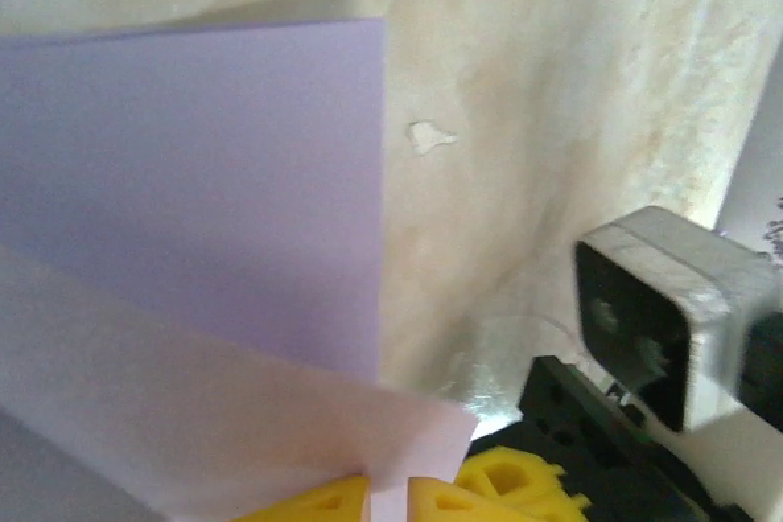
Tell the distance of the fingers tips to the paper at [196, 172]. about 6.4 cm
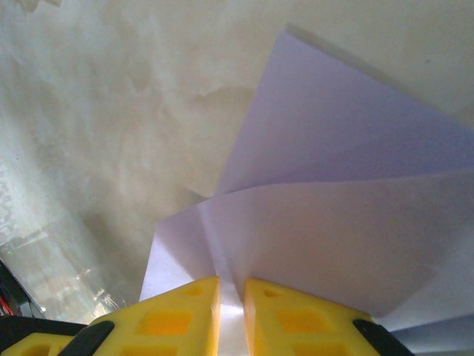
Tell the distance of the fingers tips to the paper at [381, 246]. about 4.8 cm
